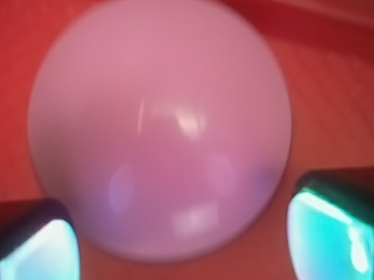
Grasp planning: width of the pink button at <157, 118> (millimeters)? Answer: About 66 mm across.
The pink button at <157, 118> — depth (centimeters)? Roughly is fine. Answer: 7 cm.
